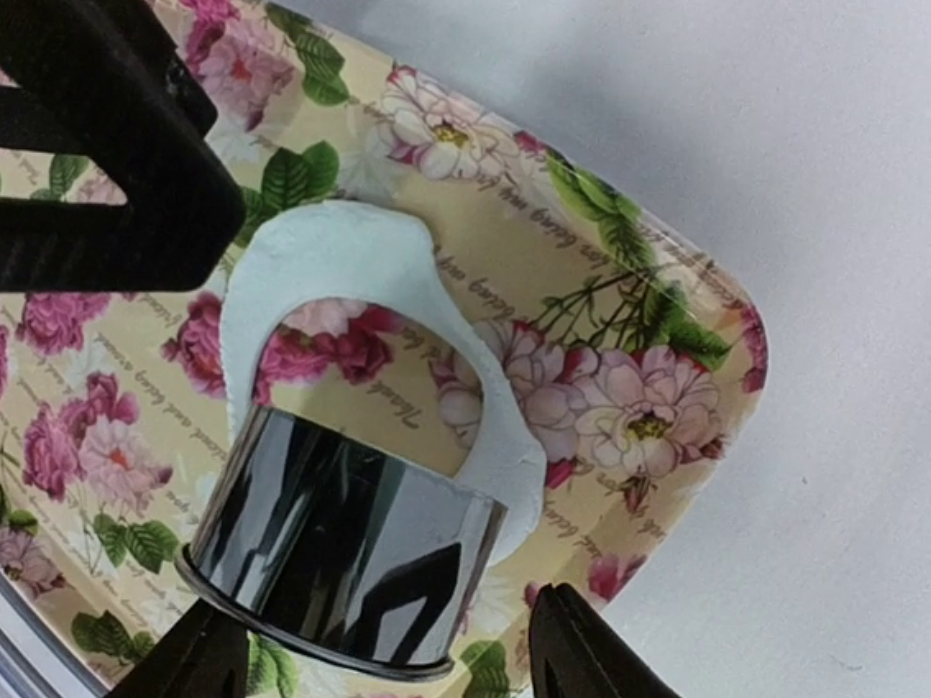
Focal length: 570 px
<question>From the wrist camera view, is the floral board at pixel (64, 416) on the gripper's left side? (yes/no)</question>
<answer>yes</answer>
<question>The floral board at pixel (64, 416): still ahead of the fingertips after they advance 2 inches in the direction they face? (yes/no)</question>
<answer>yes</answer>
